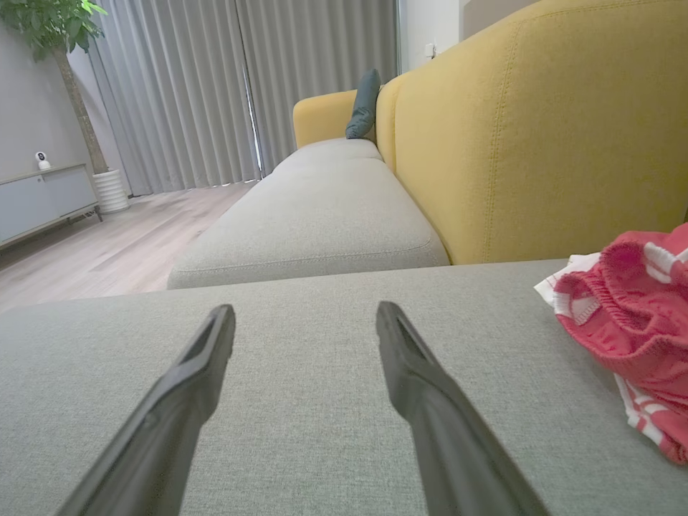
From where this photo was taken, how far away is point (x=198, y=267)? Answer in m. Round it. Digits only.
0.67
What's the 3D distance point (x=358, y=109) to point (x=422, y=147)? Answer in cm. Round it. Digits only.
158
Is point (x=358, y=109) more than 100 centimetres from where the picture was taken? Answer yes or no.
yes
